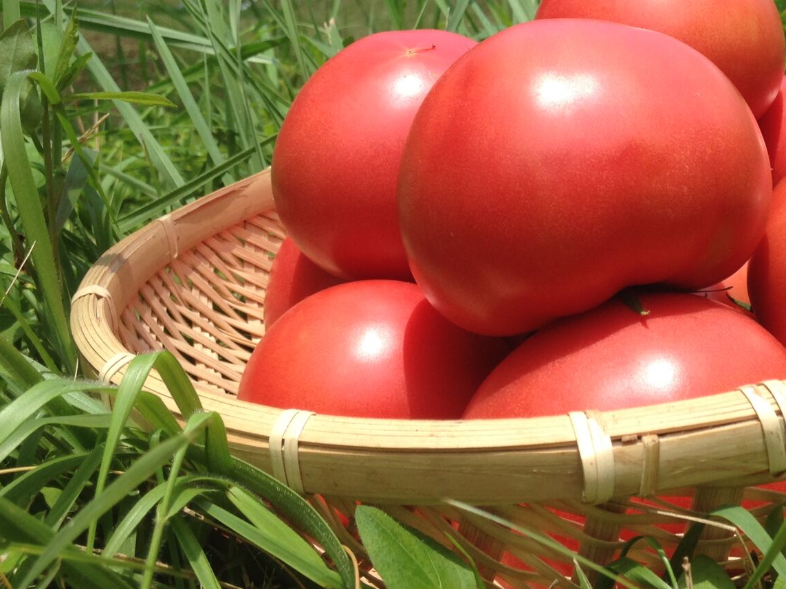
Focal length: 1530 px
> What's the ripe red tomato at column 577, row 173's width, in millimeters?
91 millimeters.
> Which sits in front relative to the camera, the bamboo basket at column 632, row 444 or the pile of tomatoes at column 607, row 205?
The bamboo basket.
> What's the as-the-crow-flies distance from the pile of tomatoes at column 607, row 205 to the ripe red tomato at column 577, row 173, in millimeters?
11 millimeters.
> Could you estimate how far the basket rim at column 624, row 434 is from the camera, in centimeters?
31.8 centimeters.
